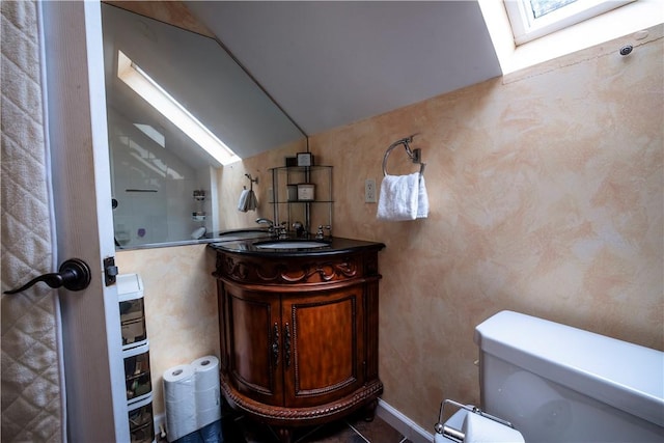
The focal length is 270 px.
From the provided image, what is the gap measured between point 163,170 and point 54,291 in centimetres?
104

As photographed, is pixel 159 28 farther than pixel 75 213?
Yes

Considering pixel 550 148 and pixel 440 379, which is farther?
pixel 440 379

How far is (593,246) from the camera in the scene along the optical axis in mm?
793

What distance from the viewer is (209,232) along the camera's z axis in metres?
1.62

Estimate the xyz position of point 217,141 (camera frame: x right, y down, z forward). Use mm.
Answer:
(-710, -495, 1688)

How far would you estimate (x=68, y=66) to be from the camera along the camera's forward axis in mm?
553

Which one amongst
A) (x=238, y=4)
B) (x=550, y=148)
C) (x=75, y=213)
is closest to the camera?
(x=75, y=213)

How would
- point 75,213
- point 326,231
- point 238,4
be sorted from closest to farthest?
point 75,213 < point 238,4 < point 326,231

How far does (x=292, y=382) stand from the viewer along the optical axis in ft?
4.05

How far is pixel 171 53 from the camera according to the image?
154 cm

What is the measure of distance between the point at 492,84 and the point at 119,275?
1800mm

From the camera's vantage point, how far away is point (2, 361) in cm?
54

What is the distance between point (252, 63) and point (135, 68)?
0.61m

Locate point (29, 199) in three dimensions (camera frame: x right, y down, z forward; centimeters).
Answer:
(-61, -4, 55)

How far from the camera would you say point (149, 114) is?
144cm

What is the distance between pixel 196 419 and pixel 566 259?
1.79 metres

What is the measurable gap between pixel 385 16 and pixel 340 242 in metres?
1.01

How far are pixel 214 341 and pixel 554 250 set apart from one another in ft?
5.58

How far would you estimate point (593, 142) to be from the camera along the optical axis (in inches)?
30.8

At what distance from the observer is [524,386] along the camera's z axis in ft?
2.32

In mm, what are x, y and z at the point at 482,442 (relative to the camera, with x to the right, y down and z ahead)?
(345, 505, 624)

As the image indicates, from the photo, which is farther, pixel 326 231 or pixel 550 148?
pixel 326 231
